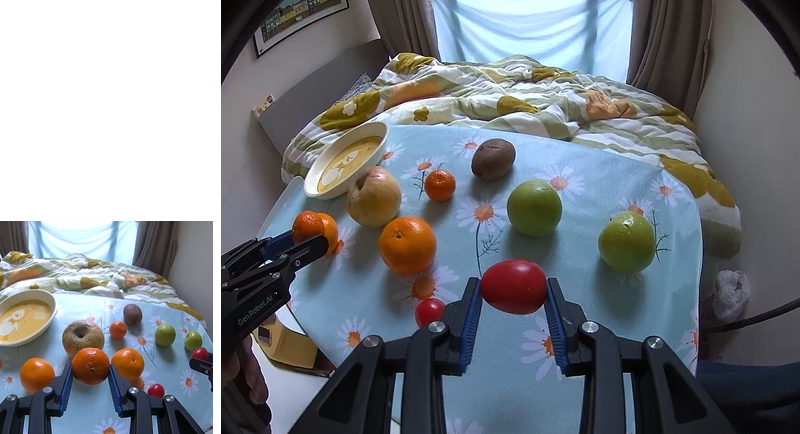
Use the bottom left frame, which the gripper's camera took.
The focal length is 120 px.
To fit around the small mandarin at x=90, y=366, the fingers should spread 3.3 centimeters.
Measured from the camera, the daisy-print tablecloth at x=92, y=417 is 16.5 centimeters away.
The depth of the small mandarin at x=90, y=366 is 9.9 centimeters.
